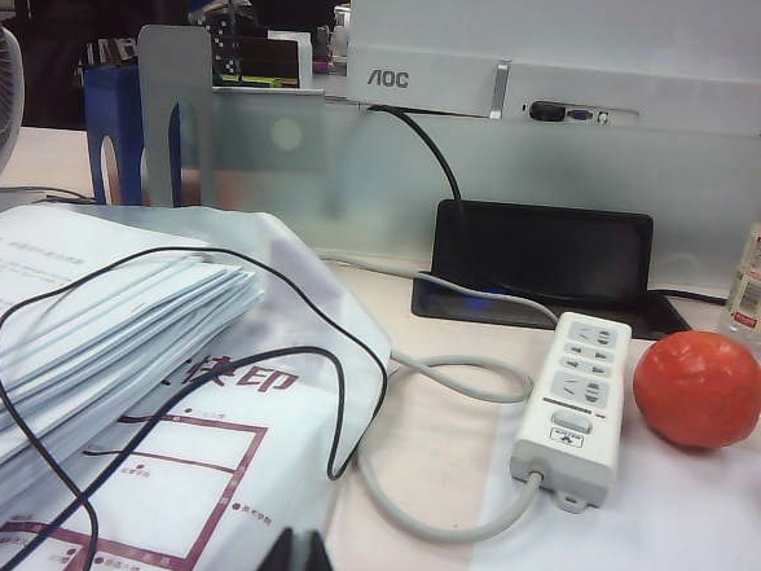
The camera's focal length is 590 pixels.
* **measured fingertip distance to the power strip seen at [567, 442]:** 28.0 cm
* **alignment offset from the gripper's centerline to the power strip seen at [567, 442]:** right: 12.8 cm; down: 15.5 cm
